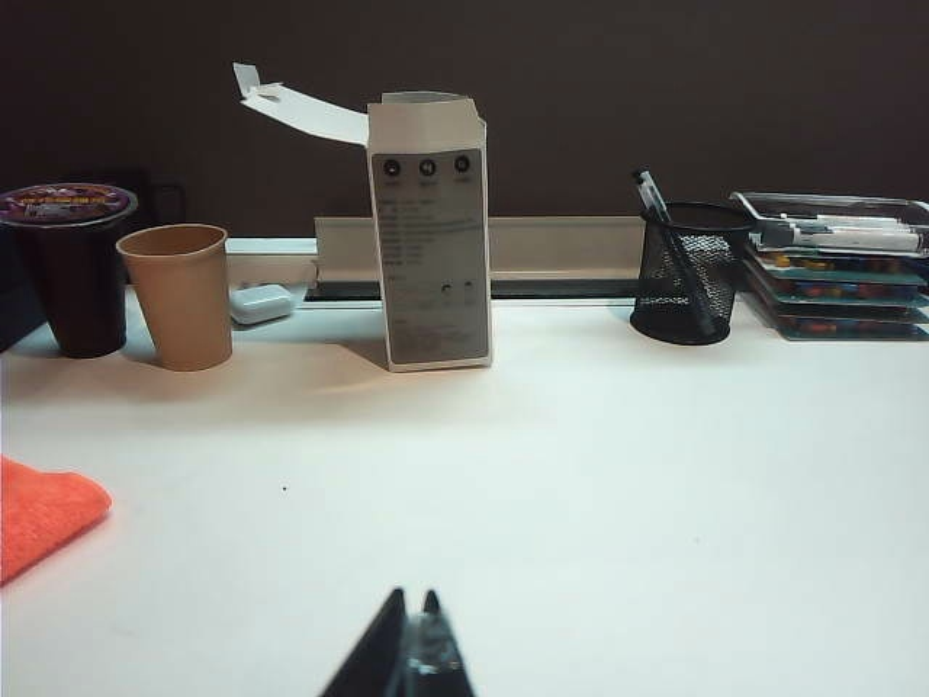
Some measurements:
### Which direction and how far sideways to align the fingertips with the orange cloth at (44,508) (centimeters)?
20.7 to the left

### How much approach distance remains between the fingertips and the orange cloth at (44,508) (centimeters)? Digits only.
18.2

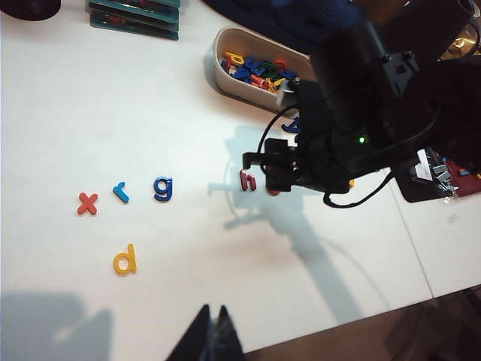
### Which direction and how far sideways to align the fingertips with the yellow letter (centimeters)?
12.9 to the left

### How much approach distance remains between the fingertips and the yellow letter (centimeters)? Digits only.
22.7

